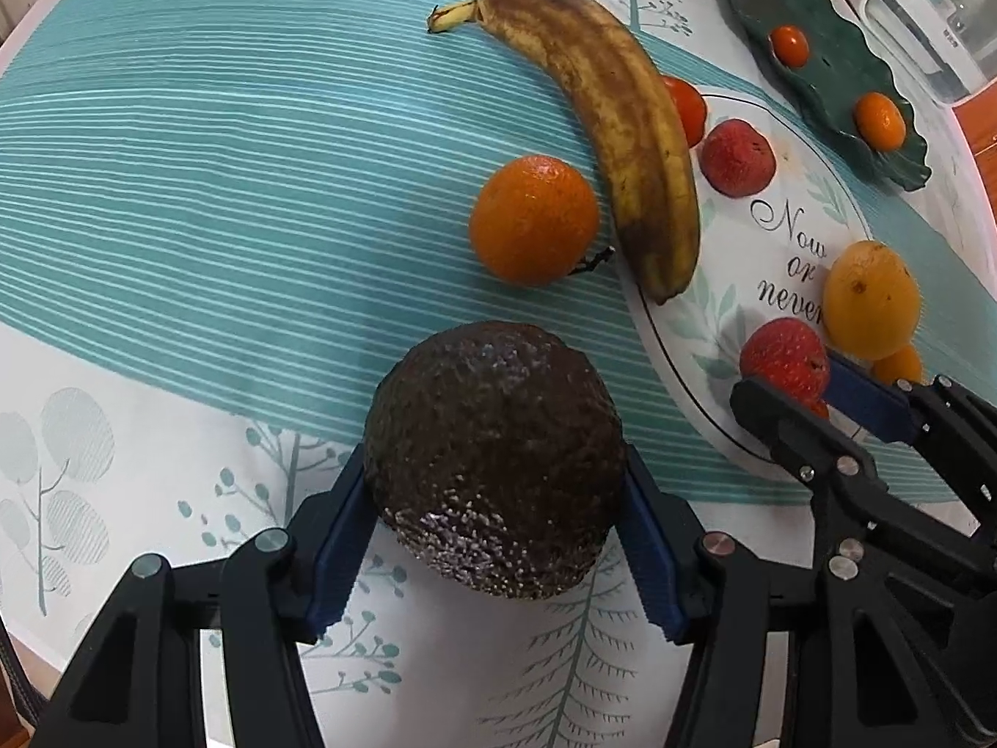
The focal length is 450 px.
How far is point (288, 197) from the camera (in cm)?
14.1
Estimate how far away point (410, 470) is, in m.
0.081
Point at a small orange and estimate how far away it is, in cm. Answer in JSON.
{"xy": [534, 214], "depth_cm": 12.0}
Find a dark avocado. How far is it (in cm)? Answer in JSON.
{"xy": [493, 433], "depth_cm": 8.1}
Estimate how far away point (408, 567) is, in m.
0.127
